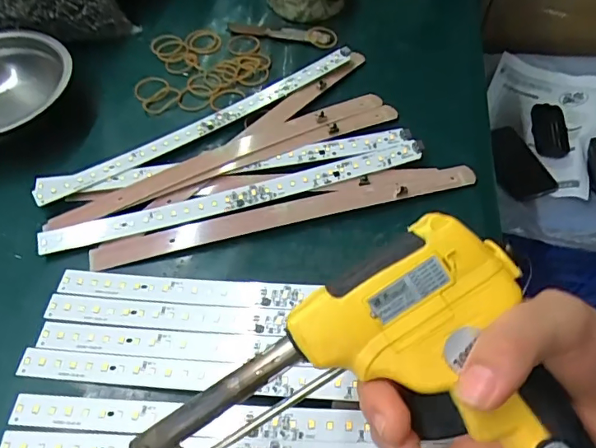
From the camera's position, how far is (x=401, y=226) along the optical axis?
0.348 m

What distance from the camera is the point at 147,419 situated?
273mm

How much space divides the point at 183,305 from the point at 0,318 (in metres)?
0.122

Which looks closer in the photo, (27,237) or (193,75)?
(27,237)

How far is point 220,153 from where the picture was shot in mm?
382

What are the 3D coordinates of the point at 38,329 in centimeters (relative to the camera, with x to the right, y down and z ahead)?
(-16.7, 6.8, 31.0)

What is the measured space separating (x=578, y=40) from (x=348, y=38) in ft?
2.887

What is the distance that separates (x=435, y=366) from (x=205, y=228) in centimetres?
20.4

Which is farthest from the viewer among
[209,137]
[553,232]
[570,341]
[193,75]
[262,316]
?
[553,232]

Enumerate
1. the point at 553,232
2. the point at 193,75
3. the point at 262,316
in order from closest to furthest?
the point at 262,316, the point at 193,75, the point at 553,232

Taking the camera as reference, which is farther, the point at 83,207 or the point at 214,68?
the point at 214,68

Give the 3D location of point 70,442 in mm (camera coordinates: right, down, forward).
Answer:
(-127, 122, 269)

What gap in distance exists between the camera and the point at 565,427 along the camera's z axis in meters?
0.189

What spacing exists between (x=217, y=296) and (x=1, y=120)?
278 millimetres

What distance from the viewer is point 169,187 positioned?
0.366 m

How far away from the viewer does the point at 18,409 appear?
0.924 ft

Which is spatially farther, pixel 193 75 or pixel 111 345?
pixel 193 75

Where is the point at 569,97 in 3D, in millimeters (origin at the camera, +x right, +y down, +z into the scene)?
(518, -241, 924)

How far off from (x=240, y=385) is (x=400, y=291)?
7.8 centimetres

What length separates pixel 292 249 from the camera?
340mm

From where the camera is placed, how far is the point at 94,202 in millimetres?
365

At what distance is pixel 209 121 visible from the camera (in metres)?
0.409

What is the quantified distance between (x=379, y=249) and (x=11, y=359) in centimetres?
24.6
